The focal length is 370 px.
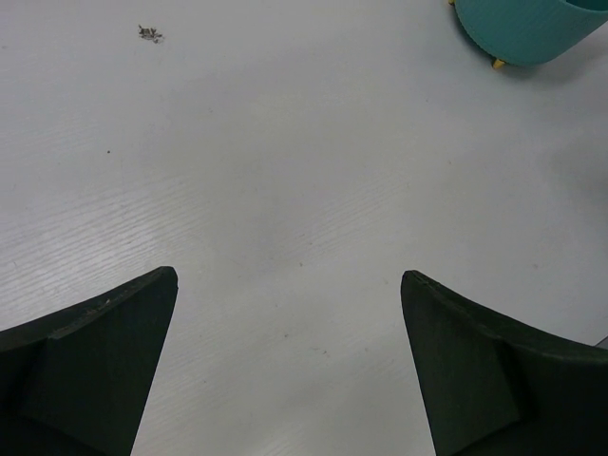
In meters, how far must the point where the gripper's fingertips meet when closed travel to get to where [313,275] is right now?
0.163

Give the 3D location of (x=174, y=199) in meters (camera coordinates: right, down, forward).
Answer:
(-0.102, -0.028, 0.301)

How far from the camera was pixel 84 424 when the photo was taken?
0.088 m

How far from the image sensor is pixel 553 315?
350 millimetres

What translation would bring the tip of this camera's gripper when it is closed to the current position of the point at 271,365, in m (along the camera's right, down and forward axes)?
(-0.017, 0.085, 0.139)

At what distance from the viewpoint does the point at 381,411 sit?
0.299 m

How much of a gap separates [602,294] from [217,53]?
441 millimetres

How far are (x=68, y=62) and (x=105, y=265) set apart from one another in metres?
0.176

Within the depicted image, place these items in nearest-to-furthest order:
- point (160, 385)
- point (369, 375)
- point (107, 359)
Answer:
1. point (107, 359)
2. point (160, 385)
3. point (369, 375)

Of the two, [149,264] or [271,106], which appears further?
[271,106]

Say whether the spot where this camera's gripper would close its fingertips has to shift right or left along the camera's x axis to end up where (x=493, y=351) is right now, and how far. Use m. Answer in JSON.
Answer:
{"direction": "right", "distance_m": 0.046}

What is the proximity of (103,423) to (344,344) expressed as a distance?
0.229 metres

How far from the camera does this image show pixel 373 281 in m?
0.321

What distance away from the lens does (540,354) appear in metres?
0.065

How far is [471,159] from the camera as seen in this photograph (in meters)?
0.369

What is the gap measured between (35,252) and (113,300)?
0.720 feet

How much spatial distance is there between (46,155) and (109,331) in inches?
10.04

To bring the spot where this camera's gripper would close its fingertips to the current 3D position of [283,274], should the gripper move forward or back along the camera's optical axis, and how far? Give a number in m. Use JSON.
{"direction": "forward", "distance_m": 0.157}

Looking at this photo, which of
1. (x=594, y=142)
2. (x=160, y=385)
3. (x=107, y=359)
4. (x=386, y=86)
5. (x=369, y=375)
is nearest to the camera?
(x=107, y=359)

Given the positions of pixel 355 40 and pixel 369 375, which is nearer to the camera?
pixel 369 375

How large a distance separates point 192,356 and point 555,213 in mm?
373

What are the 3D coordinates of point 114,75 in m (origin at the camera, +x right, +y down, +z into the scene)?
(-0.158, -0.135, 0.313)

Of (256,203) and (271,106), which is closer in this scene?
(256,203)

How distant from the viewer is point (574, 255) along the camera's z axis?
370 millimetres

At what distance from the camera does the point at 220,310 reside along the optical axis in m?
0.290

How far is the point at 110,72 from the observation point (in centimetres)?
31.3

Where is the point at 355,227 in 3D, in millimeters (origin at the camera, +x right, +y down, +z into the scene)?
(49, -6, 328)
